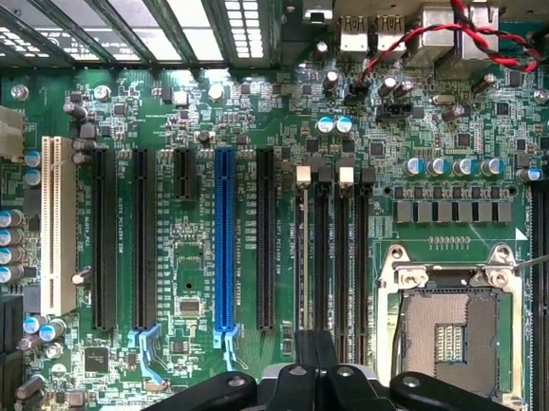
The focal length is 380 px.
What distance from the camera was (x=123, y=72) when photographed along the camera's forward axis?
194mm

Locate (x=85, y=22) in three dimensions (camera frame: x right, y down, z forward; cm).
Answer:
(-7.6, -7.3, 15.0)

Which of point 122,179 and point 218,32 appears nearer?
point 218,32

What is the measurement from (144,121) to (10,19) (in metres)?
0.066

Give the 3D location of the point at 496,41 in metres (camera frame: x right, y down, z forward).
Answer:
(0.099, -0.074, 0.163)

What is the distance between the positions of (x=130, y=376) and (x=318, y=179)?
0.457ft

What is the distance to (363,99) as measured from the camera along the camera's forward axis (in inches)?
7.40

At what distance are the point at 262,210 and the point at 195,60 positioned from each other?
0.269 feet

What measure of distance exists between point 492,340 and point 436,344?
0.097 feet

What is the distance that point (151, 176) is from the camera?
19.1 cm

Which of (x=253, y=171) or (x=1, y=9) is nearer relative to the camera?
(x=1, y=9)

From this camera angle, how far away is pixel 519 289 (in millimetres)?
191

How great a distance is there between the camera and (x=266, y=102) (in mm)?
194

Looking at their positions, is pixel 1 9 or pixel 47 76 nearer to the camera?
pixel 1 9

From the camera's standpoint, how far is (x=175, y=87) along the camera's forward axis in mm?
194

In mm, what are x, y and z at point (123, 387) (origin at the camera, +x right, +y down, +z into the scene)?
(-78, 94, 194)

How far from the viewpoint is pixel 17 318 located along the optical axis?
18.9 cm

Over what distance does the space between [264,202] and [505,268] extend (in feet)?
0.422

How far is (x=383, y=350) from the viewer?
192 millimetres

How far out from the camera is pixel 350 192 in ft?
0.611

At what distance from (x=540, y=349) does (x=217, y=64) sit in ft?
0.734
